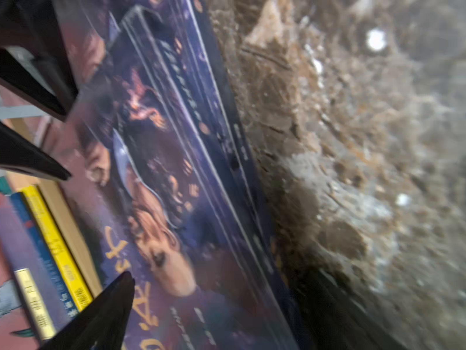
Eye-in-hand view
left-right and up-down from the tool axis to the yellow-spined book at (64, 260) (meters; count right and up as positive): [-0.160, -0.081]
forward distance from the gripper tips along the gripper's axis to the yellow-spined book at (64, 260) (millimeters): 79
